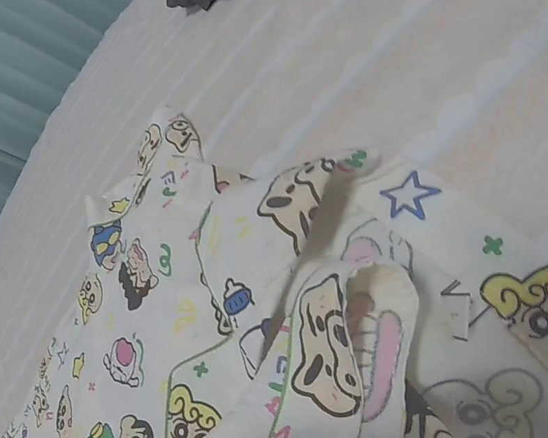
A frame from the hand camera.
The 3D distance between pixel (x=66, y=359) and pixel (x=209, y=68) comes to 322 mm.
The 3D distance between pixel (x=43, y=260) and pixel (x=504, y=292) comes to 573 mm.
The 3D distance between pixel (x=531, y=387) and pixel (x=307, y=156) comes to 160 mm.
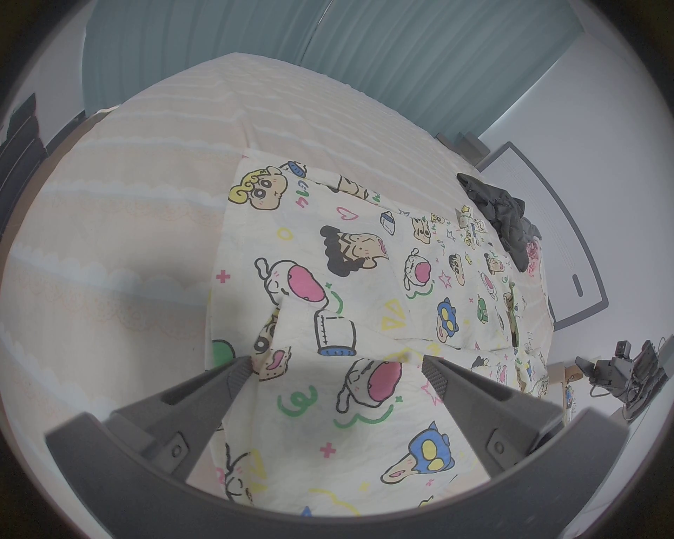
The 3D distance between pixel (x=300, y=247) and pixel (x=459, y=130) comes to 2215 mm.
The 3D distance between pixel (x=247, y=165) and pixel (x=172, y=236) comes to 84 mm.
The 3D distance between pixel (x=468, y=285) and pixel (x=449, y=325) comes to 99 mm.
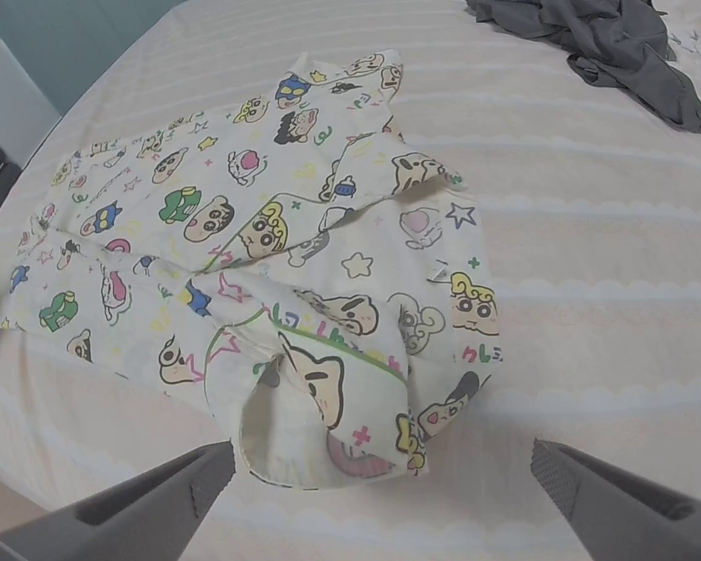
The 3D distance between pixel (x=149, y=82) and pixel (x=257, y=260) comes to 568 mm.
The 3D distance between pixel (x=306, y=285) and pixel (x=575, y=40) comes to 476 mm.
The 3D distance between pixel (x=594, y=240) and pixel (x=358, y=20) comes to 532 mm.
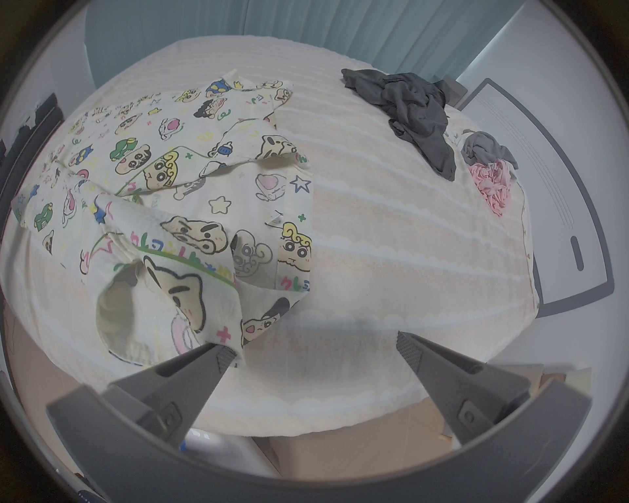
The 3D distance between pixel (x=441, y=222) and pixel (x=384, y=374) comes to 248 mm.
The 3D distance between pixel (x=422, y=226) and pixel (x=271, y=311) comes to 231 mm.
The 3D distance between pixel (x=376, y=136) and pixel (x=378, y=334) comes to 330 mm.
